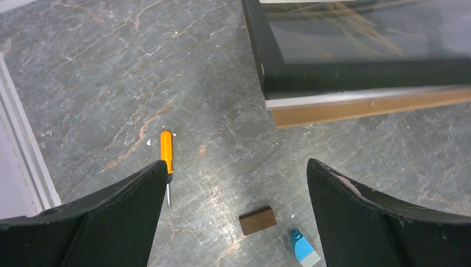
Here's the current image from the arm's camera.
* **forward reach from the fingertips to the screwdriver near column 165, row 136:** 7.2 inches.
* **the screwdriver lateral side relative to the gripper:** Left.
